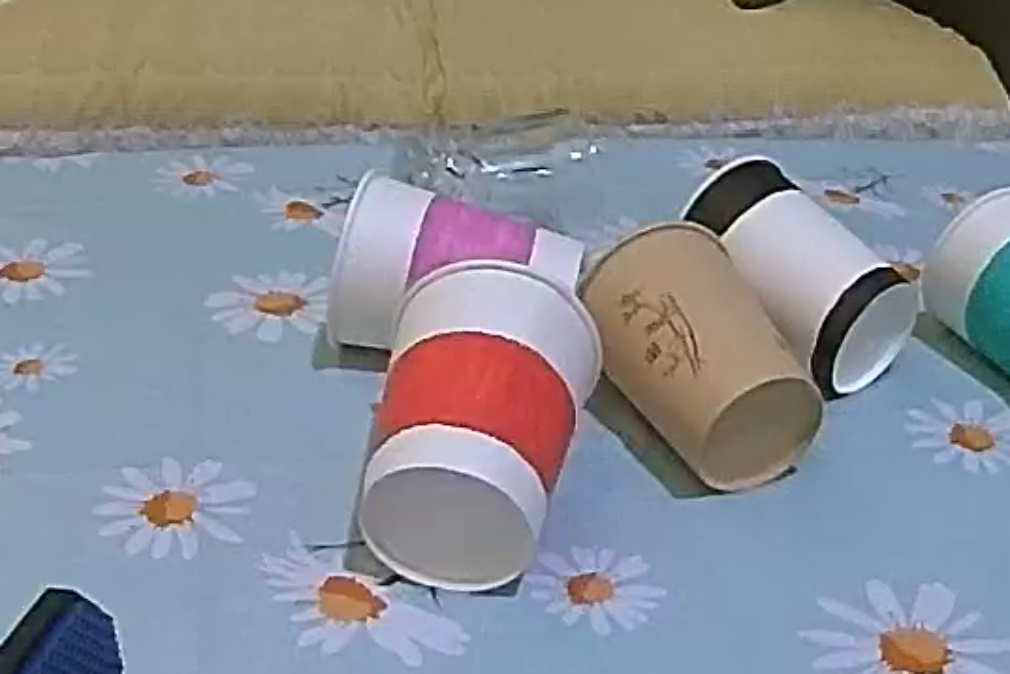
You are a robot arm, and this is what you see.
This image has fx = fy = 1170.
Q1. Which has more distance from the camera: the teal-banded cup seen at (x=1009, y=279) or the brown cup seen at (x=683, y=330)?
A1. The teal-banded cup

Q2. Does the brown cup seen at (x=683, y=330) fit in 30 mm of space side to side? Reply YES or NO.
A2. NO

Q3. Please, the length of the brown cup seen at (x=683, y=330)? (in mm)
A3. 104 mm

